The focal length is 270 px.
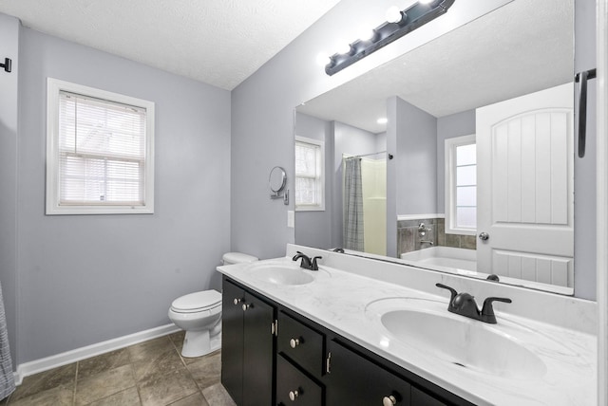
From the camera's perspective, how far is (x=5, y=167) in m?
1.84

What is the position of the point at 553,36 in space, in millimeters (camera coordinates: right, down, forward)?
(887, -593, 959)

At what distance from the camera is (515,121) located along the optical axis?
1.04 meters

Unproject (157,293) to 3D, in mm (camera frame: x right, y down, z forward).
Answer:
(-1391, 860, 2557)

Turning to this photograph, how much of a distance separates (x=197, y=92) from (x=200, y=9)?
1.11 m

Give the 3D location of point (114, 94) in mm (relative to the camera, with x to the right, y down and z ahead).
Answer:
(-1639, -940, 2332)

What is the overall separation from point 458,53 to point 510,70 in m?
0.24

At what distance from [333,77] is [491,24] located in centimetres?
88

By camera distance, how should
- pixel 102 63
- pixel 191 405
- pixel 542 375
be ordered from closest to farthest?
1. pixel 542 375
2. pixel 191 405
3. pixel 102 63

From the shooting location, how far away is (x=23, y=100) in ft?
6.43

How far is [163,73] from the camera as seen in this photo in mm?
2598

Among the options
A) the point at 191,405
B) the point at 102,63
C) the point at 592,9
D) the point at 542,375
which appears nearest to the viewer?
the point at 542,375

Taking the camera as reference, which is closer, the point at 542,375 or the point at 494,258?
the point at 542,375

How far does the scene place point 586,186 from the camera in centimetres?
88

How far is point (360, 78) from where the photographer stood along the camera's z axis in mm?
1573

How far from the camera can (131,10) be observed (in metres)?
1.81

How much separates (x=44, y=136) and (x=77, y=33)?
82 cm

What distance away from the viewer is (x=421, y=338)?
1033mm

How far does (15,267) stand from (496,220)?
9.71 feet

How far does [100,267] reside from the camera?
2.28 metres

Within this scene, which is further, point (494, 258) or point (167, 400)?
point (167, 400)

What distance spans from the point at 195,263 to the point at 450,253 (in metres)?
2.40

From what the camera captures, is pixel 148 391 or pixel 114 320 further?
pixel 114 320
